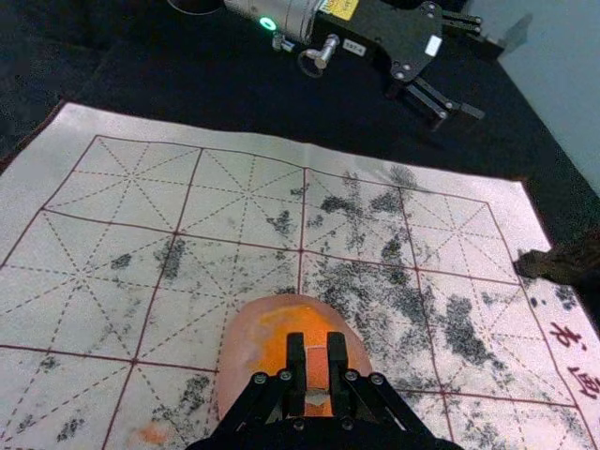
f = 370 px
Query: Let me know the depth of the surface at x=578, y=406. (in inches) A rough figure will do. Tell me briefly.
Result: Maybe 10 in.
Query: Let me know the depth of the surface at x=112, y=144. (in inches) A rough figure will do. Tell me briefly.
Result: Maybe 13 in.
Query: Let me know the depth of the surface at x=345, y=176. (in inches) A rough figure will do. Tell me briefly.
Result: Maybe 14 in.
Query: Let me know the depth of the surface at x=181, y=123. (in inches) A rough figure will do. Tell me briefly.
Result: Maybe 15 in.
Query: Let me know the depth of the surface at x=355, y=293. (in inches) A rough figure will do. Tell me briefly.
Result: Maybe 11 in.
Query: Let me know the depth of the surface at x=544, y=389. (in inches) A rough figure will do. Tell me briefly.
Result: Maybe 10 in.
